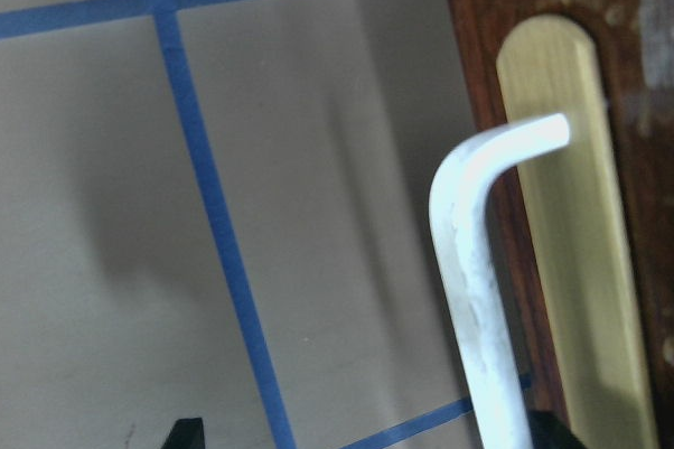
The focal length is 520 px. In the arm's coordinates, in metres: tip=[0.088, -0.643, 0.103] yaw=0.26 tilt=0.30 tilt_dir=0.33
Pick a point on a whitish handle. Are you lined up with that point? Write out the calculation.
Whitish handle: at (473, 307)
Spot straight below the gripper: (282, 336)
Gap right in the picture ≈ 0.020 m
Gap up in the picture ≈ 0.042 m
Picture right, in the arm's axes = (cos(yaw), sin(yaw)) = (cos(0.26), sin(0.26)) = (0.966, 0.257)
Picture up, in the arm's axes = (-sin(yaw), cos(yaw)) = (-0.257, 0.966)
Move = gap right × picture right + gap up × picture up = 0.020 × (0.966, 0.257) + 0.042 × (-0.257, 0.966) = (0.009, 0.046) m
New position = tip + move = (0.088, -0.643) + (0.009, 0.046) = (0.097, -0.597) m
Length of the move = √(0.009² + 0.046²) = 0.047 m
Lined up (within 0.02 m)? 0.047 ≥ 0.02, so no
